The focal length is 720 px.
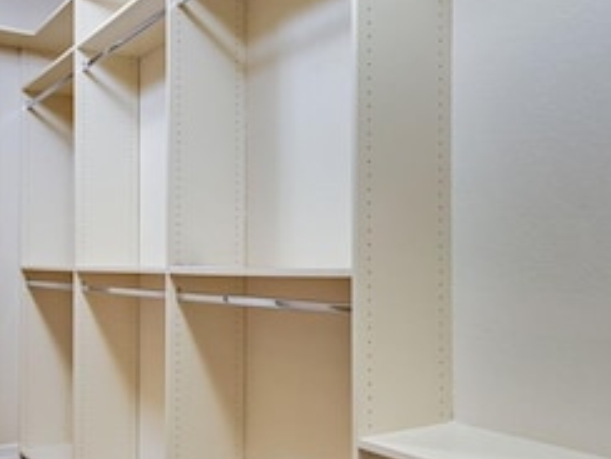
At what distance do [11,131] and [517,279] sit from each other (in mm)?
3179

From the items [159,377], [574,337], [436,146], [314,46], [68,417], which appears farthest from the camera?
[68,417]

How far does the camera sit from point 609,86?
4.38 feet

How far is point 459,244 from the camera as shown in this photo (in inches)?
63.8

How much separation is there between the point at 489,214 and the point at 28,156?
297 cm

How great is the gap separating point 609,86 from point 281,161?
1.13 meters

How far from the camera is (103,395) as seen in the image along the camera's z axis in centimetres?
313

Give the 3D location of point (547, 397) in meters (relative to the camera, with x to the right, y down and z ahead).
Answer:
(0.49, 0.34, 1.42)

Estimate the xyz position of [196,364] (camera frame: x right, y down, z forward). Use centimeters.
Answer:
(-35, 44, 232)

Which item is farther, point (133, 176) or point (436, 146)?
point (133, 176)

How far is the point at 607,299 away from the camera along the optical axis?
1321 mm

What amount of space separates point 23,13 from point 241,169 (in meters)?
2.28

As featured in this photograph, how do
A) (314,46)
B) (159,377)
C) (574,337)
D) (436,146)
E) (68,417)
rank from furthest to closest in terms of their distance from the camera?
(68,417), (159,377), (314,46), (436,146), (574,337)

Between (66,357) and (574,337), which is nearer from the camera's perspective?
(574,337)

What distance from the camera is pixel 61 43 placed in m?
3.77

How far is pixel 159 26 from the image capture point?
277 cm

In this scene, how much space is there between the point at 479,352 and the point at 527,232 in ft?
0.96

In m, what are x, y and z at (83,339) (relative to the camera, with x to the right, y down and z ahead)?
(-0.95, 0.48, 3.07)

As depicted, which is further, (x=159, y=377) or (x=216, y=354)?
(x=159, y=377)

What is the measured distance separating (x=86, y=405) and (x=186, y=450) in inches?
38.7

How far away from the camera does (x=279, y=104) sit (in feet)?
7.48

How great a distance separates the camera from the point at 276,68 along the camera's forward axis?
230 cm

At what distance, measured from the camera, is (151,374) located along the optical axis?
10.3ft
